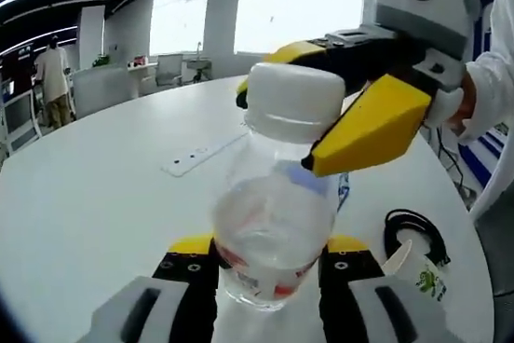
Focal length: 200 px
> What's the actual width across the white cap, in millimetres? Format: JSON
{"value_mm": 30}
